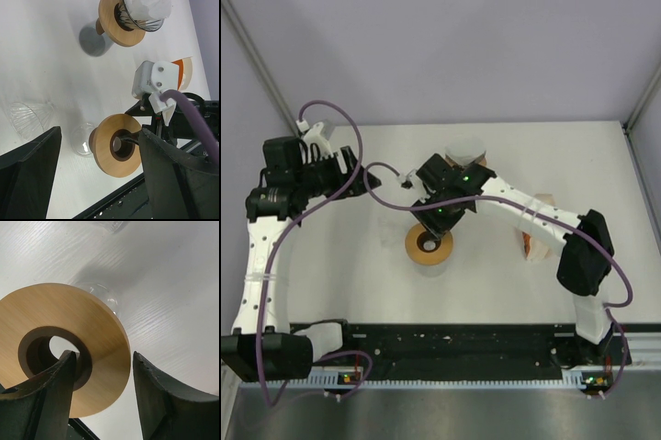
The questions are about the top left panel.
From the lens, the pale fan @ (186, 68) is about 50.3 centimetres away.
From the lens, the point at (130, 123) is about 35.4 centimetres away.
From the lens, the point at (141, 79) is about 20.1 centimetres away.
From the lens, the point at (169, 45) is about 68.5 centimetres away.
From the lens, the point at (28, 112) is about 37.9 centimetres away.
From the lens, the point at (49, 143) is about 11.5 centimetres away.
